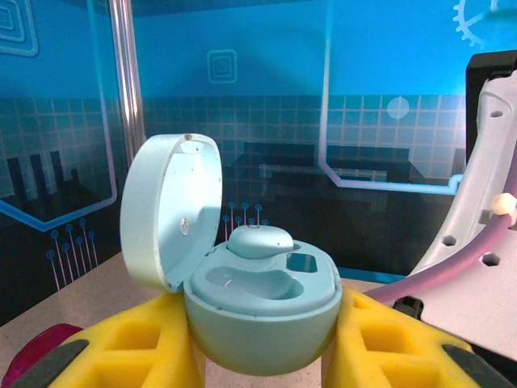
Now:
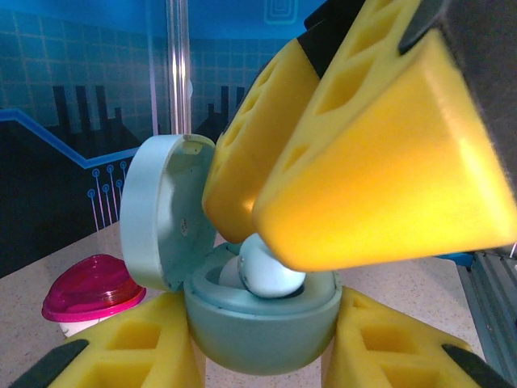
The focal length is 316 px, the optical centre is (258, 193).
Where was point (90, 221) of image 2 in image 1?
[51, 281]
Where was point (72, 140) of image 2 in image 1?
[28, 206]
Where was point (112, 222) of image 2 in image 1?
[74, 279]
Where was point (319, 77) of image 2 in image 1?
hidden
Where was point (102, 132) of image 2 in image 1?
[60, 194]
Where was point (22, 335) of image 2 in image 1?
out of view
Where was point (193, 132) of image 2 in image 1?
hidden
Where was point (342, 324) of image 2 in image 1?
moved
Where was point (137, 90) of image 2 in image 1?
[93, 150]
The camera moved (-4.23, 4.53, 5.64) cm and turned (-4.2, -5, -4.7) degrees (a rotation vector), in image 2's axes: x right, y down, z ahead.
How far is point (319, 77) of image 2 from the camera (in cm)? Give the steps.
In image 1: hidden, so can't triangulate
Depth ≈ 10.0 cm
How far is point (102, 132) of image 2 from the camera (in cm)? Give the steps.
In image 1: (60, 194)
Lens distortion: small
Without the rotation = (60, 194) rotated by (4.2, 5, 4.7) degrees = (97, 157)
Disparity in y = 157 - 132 = 25 px
Pixels from centre = 157 - 193 = -36 px
Depth = (focal length · move down - pixels from centre · move ahead) / disparity = (316 · 4.53 - (-36) · 5.64) / 25 = (1431.48 - (-203.04)) / 25 = 1634.52 / 25 = 65.4 cm
